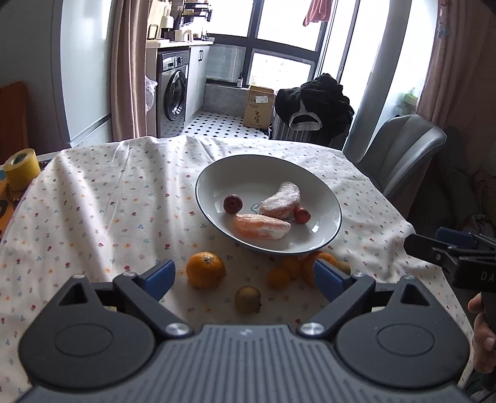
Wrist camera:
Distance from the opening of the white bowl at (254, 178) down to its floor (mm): 33 mm
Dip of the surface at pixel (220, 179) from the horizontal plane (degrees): 40°
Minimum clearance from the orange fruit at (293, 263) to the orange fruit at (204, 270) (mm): 69 mm
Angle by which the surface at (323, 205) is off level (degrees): 41°
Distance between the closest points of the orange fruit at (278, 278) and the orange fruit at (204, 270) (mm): 47 mm
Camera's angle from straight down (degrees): 51°
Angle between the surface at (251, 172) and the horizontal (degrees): 37°
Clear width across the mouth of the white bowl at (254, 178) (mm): 194 mm
